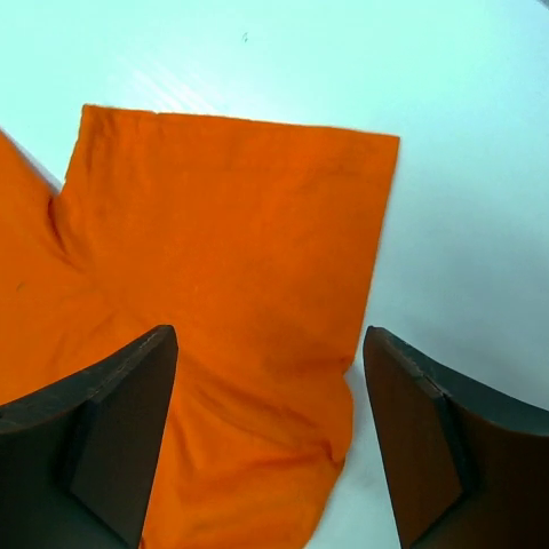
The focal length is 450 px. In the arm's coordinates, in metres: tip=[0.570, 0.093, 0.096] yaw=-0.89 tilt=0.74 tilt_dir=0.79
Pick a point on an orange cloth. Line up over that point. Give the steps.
Orange cloth: at (224, 229)
Where the gripper would land: (287, 292)
Gap right in the picture ≈ -0.033 m
Gap up in the picture ≈ 0.033 m
Picture right, in the arm's axes = (cos(yaw), sin(yaw)) = (cos(-0.89), sin(-0.89)) = (0.629, -0.777)
Picture up, in the arm's axes = (-sin(yaw), cos(yaw)) = (0.777, 0.629)
Move = gap right · picture right + gap up · picture up = -0.033 · (0.629, -0.777) + 0.033 · (0.777, 0.629) = (0.005, 0.046) m
New position = tip + move = (0.570, 0.093) + (0.005, 0.046) = (0.575, 0.139) m
Distance to move = √(0.005² + 0.046²) = 0.046 m
Lined up before moving (within 0.02 m)? 0.046 ≥ 0.02, so no
